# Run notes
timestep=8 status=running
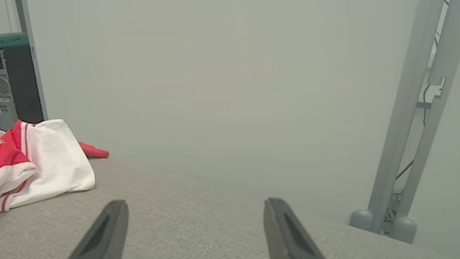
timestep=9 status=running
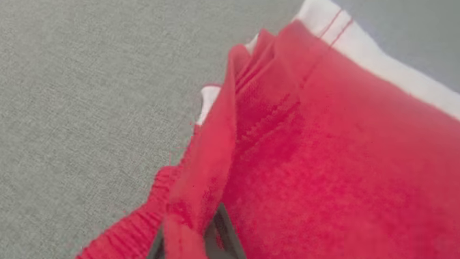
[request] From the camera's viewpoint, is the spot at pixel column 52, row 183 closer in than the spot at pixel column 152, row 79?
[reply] yes
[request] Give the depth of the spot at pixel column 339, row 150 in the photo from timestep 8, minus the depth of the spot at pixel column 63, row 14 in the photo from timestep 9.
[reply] 39.2 cm
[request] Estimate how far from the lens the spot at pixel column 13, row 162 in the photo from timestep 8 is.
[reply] 39.9 cm
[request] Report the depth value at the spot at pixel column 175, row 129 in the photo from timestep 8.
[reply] 82.3 cm
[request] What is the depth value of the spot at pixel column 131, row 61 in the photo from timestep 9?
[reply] 23.3 cm
